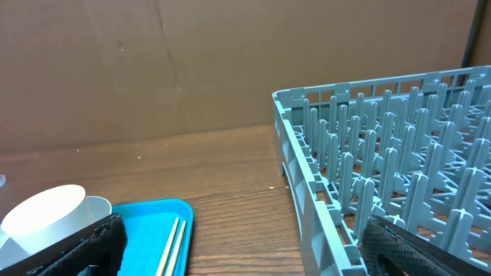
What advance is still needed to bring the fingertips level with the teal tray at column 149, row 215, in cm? 22.0 cm.
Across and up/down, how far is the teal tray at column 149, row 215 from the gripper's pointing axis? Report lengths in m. Left 0.145 m; down 0.194 m.
